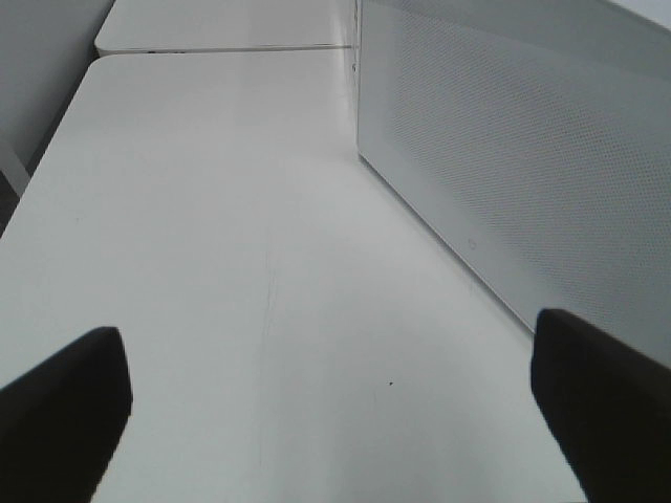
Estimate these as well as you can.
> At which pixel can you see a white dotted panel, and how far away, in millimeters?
(524, 157), 337 mm
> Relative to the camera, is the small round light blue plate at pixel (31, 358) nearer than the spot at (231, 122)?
This image doesn't seem to have a small round light blue plate in it.
